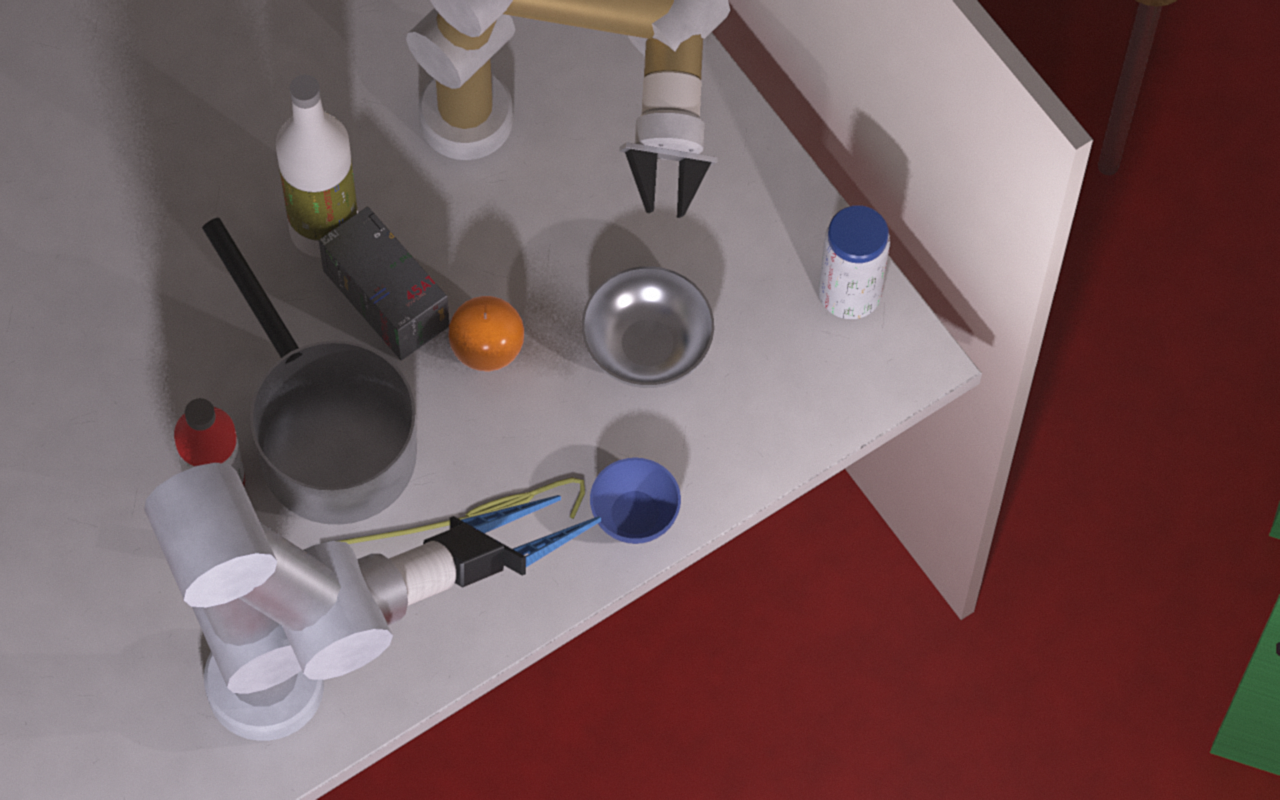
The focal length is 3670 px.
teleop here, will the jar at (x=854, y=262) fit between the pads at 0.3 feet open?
Yes
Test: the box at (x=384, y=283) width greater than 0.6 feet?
No
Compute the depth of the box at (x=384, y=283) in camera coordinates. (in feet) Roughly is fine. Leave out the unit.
13
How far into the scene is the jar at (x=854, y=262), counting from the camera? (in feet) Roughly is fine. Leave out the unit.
13
